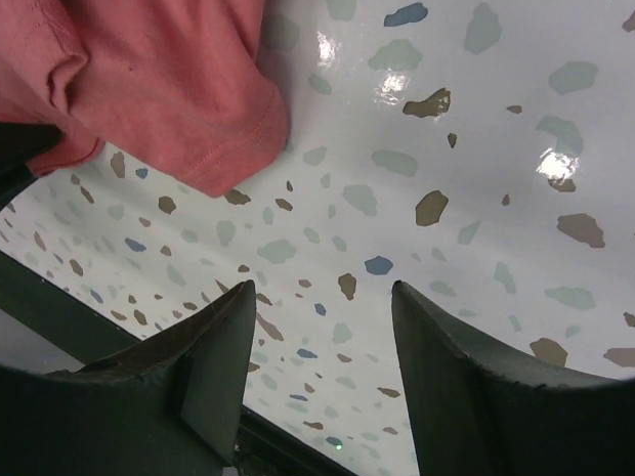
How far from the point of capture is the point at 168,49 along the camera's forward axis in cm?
15.7

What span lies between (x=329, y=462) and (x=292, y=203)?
0.261 metres

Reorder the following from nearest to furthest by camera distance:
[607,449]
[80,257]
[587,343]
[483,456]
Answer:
[607,449]
[483,456]
[587,343]
[80,257]

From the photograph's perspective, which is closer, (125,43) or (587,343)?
(125,43)

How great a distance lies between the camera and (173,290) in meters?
0.310

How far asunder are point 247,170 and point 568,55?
0.140 m

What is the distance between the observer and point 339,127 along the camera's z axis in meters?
0.181

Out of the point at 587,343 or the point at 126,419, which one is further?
the point at 587,343

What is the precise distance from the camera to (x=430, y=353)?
0.098m

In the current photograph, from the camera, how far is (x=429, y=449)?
0.098 meters

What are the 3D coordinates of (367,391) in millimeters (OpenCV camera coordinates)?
(35, 107, 278)

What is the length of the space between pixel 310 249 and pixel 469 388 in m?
0.162

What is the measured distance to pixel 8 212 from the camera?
35.1cm

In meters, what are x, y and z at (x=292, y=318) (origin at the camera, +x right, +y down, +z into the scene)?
(-0.017, 0.054, 0.269)

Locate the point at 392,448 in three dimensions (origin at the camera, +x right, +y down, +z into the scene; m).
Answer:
(0.058, 0.162, 0.304)

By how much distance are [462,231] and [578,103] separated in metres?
0.068

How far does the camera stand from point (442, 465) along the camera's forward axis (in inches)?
3.43

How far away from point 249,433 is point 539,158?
33.3 cm

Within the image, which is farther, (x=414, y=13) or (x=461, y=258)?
(x=461, y=258)

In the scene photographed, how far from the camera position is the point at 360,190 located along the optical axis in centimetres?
19.5

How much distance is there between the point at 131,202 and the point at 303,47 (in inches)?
6.60

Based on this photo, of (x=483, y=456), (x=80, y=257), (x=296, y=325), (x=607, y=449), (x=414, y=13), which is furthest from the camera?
(x=80, y=257)

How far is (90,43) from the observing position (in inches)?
6.19
